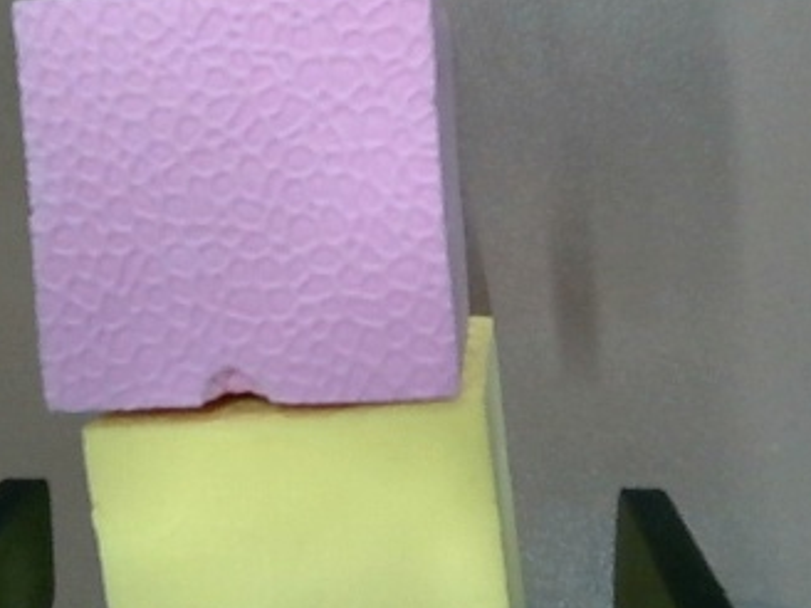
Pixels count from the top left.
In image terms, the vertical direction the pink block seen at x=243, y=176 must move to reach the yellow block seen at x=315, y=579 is down.
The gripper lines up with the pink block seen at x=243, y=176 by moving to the left.
